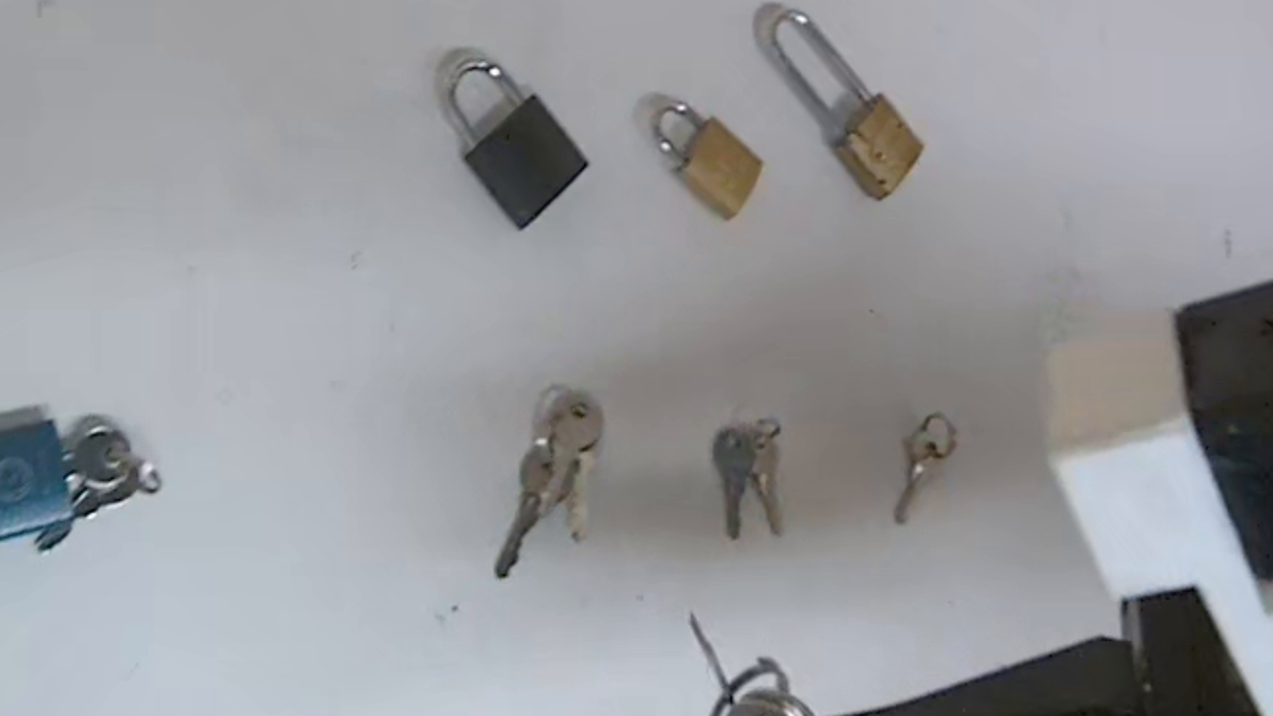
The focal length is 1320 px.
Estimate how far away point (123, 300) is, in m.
0.35
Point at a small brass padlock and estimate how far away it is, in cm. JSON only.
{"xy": [869, 127], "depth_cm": 48.2}
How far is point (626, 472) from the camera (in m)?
0.41
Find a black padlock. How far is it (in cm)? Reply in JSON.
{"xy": [525, 160], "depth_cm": 41.2}
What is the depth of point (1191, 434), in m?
0.18
